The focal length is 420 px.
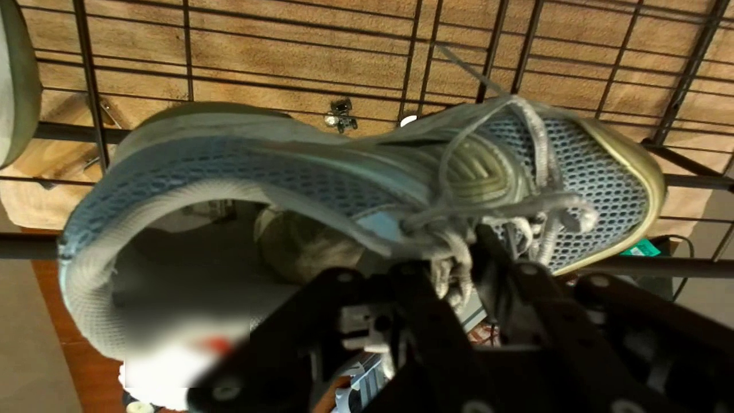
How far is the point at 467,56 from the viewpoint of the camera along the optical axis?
51.5 cm

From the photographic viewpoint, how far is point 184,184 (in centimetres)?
13.8

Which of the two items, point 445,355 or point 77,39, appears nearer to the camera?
point 445,355

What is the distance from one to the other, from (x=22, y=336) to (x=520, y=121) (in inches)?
73.30

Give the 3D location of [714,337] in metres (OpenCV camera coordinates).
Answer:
(0.079, 0.030, 0.097)

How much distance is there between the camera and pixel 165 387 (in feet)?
0.531

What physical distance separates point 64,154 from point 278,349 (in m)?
0.563

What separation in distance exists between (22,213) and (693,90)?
908 mm

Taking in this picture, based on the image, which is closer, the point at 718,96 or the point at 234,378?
the point at 234,378

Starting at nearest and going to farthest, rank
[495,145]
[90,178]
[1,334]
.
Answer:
[495,145], [90,178], [1,334]

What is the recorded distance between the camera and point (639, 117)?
0.584 m

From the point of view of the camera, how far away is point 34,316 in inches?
55.91

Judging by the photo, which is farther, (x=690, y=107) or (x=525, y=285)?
(x=690, y=107)

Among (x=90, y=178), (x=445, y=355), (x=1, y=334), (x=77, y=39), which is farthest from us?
(x=1, y=334)

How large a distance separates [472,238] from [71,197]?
0.584 metres

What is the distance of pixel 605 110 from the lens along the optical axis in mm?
573

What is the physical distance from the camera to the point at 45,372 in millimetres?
1533

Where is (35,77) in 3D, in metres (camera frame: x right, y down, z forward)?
(-0.151, -0.059, 0.190)

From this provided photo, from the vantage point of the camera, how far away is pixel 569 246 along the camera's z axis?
185mm

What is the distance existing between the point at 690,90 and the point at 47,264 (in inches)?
36.16

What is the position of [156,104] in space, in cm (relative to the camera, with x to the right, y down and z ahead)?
(-25.4, -12.3, 50.1)

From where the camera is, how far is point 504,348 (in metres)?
0.097

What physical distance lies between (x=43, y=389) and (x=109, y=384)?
1211 mm
